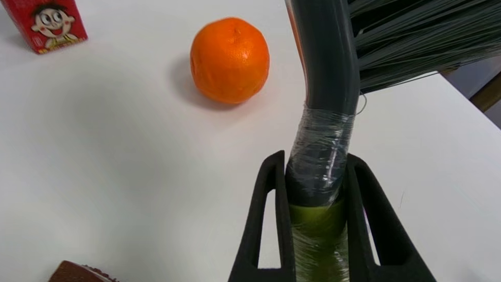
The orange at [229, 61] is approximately 7 cm in width.
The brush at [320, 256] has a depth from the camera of 11 cm.
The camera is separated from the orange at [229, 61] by 28 cm.
